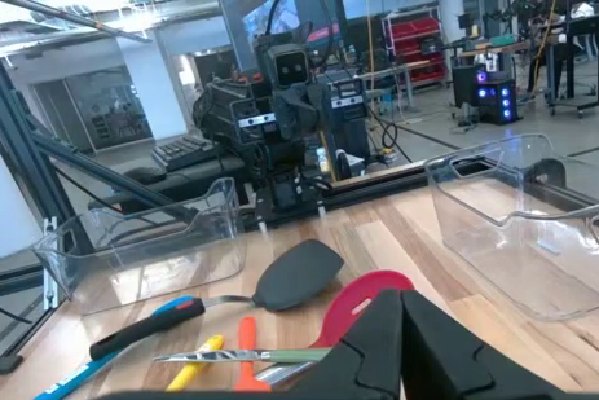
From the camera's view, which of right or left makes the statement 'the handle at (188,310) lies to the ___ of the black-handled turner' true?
left

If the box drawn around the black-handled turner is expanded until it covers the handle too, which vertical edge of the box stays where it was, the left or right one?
right

